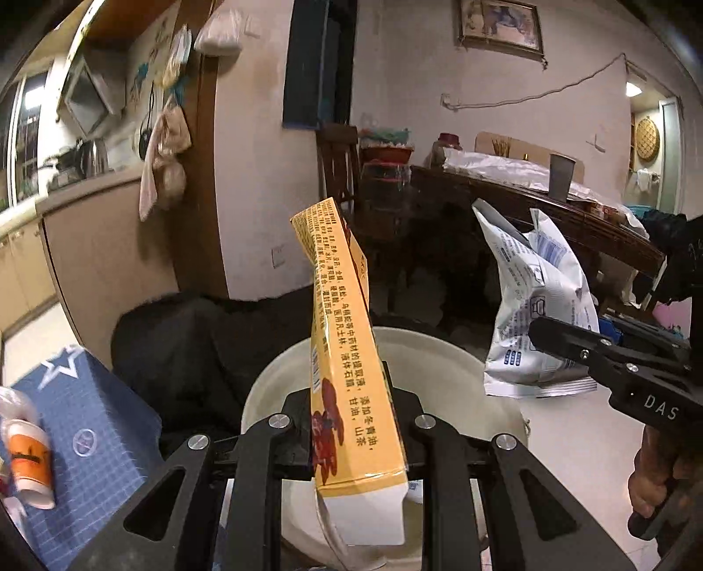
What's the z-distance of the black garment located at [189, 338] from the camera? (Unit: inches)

The distance between the lens and the black garment located at [189, 338] is 24.6 in.

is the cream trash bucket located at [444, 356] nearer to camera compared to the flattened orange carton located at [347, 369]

no

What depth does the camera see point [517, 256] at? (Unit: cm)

The z-distance from the camera to point [517, 256] is 13.3 cm.

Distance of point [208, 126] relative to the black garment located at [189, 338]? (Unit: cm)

The straight-line distance between the black garment located at [189, 338] and point [208, 126] is 62.9 cm.

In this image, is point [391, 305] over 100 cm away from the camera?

yes

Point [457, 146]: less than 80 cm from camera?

no

